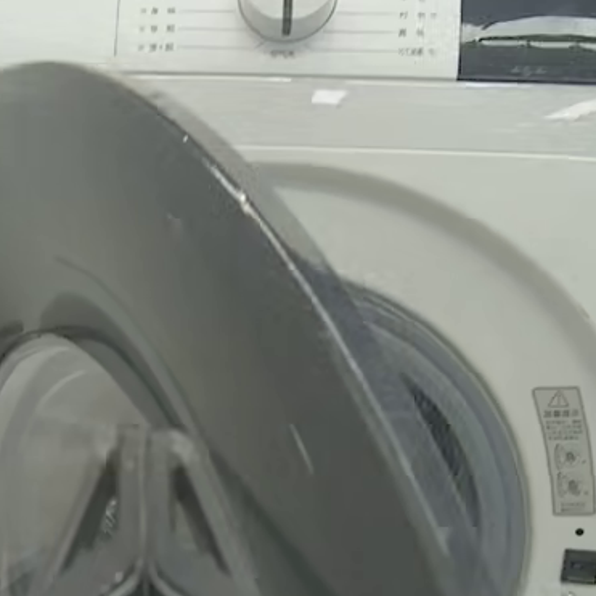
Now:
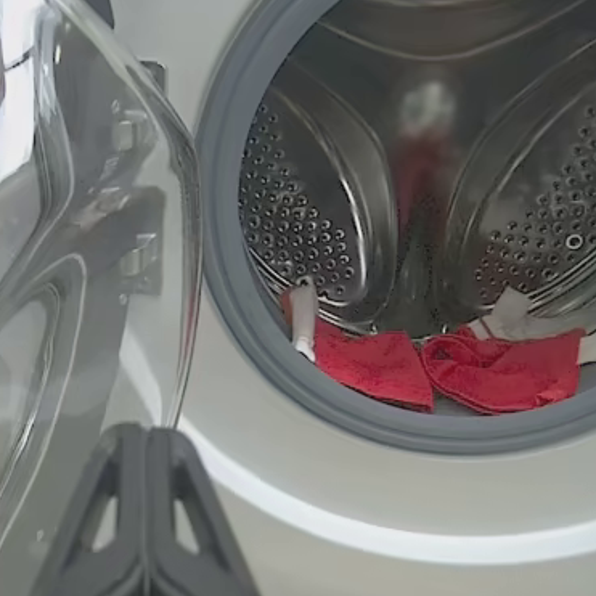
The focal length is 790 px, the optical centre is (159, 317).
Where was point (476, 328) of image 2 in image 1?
out of view
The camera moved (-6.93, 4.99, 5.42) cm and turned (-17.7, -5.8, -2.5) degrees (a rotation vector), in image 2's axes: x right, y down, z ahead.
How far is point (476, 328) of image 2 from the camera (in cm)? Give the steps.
Same point in image 1: out of view, so can't triangulate
Depth by eye ≈ 51.5 cm
